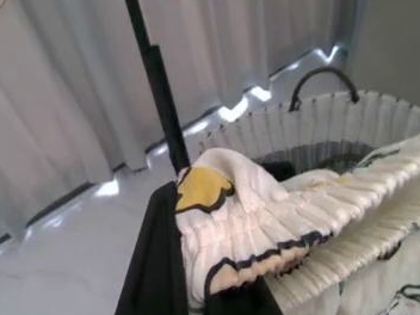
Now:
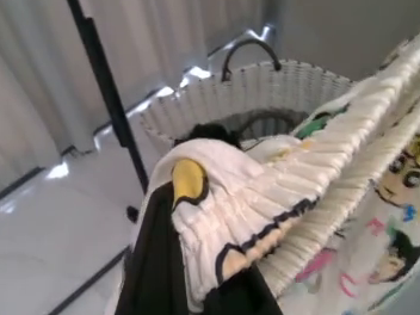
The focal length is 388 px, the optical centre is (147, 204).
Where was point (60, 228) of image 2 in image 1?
[105, 248]
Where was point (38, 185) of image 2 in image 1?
[87, 201]
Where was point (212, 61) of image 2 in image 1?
[275, 82]
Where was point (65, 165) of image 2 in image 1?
[115, 182]
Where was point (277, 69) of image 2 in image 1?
[354, 101]
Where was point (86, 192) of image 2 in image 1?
[134, 212]
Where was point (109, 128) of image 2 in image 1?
[163, 146]
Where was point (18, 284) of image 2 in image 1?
[60, 303]
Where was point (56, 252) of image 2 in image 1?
[100, 273]
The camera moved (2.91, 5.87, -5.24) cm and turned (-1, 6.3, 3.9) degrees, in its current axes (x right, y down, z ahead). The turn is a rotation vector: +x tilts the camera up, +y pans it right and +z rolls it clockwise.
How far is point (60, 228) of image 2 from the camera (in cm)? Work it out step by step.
Match in image 1: (105, 248)
Lens distortion: small
With the camera's turn undone = (105, 248) rotated by (1, -6.3, -3.9) degrees = (64, 246)
Disparity in y = 246 - 228 = 18 px
Pixels from centre = 246 - 204 = 42 px
Depth = (focal length × move down - pixels from centre × move ahead) / disparity = (388 × 5.87 - 42 × (-5.24)) / 18 = (2277.56 - (-220.08)) / 18 = 2497.64 / 18 = 138.8 cm
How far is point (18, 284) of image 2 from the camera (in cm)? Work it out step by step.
Match in image 1: (60, 303)
Lens distortion: small
With the camera's turn undone = (60, 303) rotated by (1, -6.3, -3.9) degrees = (21, 306)
Disparity in y = 306 - 284 = 22 px
Pixels from centre = 306 - 204 = 102 px
Depth = (focal length × move down - pixels from centre × move ahead) / disparity = (388 × 5.87 - 102 × (-5.24)) / 22 = (2277.56 - (-534.48)) / 22 = 2812.04 / 22 = 127.8 cm
